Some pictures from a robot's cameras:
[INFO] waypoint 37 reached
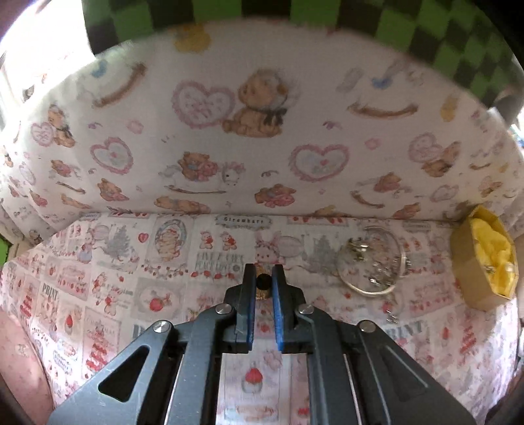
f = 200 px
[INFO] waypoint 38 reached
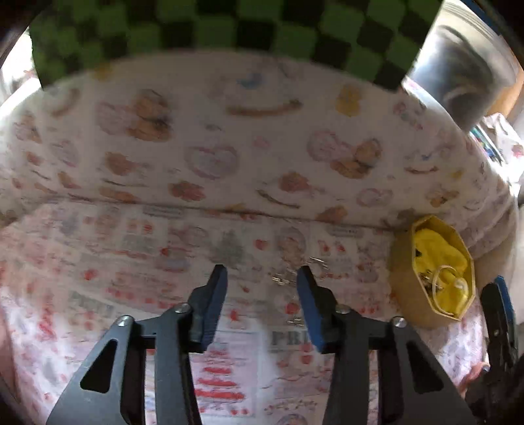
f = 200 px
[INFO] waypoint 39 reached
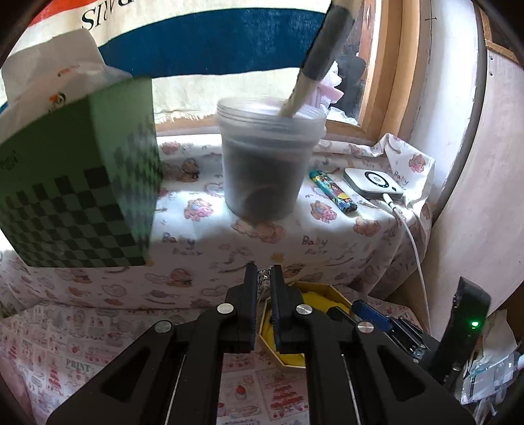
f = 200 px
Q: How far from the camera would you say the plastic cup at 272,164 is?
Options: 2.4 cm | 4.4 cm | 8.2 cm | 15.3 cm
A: 15.3 cm
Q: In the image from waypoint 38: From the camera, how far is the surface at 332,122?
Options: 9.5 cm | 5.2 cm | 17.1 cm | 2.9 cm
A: 9.5 cm
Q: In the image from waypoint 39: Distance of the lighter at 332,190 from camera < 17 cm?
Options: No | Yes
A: No
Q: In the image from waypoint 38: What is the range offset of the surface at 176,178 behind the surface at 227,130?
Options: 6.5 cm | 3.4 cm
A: 3.4 cm
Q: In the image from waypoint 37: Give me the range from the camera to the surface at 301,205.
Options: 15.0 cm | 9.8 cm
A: 15.0 cm
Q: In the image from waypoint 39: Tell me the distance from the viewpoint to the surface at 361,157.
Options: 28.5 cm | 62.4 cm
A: 28.5 cm
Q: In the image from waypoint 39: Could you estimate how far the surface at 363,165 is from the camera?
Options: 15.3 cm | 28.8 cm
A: 28.8 cm
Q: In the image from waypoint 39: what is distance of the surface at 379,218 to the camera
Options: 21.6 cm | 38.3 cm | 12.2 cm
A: 21.6 cm
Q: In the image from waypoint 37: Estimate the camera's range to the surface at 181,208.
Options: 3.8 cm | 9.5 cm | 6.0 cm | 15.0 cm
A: 15.0 cm
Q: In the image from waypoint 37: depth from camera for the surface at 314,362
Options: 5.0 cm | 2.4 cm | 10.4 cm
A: 5.0 cm
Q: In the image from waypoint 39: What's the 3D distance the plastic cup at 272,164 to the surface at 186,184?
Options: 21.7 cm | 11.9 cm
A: 11.9 cm
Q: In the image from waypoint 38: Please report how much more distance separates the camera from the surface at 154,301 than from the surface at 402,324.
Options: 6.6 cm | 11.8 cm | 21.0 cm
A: 6.6 cm
